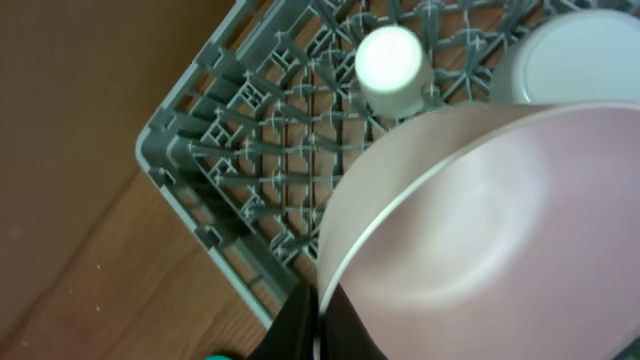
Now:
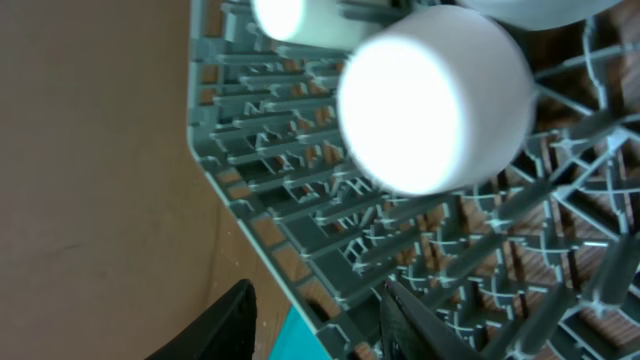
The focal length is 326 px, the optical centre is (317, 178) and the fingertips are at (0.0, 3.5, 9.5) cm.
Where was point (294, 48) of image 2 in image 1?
[354, 97]
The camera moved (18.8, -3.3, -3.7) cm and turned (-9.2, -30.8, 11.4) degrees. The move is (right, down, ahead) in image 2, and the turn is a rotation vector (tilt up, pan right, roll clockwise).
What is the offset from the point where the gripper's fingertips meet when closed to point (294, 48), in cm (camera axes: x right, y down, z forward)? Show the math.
Same point in image 1: (354, 97)
Lens distortion: small
Without the rotation = (354, 97) rotated by (9.2, 30.8, -11.4) degrees = (543, -19)
Parallax in x = 543 - 294 = 249 px
Pixels from centre = 543 - 317 = 226 px
Depth = (focal length · move right - pixels from centre · move ahead) / parallax = (326 · 18.8 - 226 · (-3.7)) / 249 = (6128.8 - (-836.2)) / 249 = 6965 / 249 = 28.0 cm
Right of the camera = (x - centre x) · depth / focal length = (294 - 317) · 28.0 / 326 = -2.0 cm
Down from the camera = (y - centre y) · depth / focal length = (48 - 178) · 28.0 / 326 = -11.2 cm
Offset = (right, down, depth) - fingertips = (-2.0, -11.2, 28.0) - (0.0, 3.5, 9.5) = (-2.0, -14.7, 18.5) cm
Is that point where the fingertips would close? no
